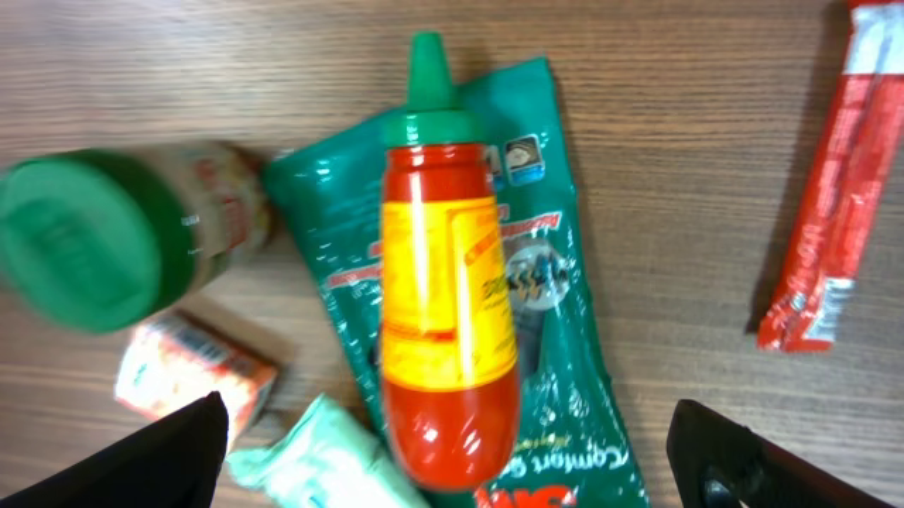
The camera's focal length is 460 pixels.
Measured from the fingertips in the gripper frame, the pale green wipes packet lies 6.4 centimeters to the left, 13.2 centimeters down and 10.0 centimeters forward.
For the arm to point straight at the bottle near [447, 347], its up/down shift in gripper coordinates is 3.3 centimeters down.
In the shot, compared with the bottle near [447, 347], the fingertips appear lower.
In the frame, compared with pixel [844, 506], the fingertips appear higher.
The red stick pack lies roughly 20.0 centimeters from the fingertips.
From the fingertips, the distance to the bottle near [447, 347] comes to 7.8 centimeters.
